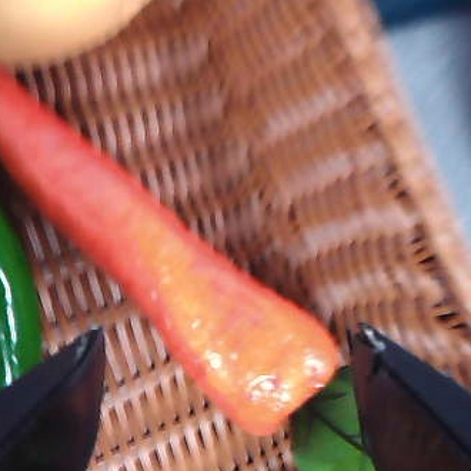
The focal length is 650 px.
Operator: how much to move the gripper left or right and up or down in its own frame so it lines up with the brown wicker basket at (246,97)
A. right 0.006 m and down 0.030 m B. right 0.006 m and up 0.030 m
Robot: B
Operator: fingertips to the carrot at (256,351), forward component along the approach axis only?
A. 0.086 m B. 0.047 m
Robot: B
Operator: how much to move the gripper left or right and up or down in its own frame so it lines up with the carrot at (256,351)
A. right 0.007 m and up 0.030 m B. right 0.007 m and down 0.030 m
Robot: B
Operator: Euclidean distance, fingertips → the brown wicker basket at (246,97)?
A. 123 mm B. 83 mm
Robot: A
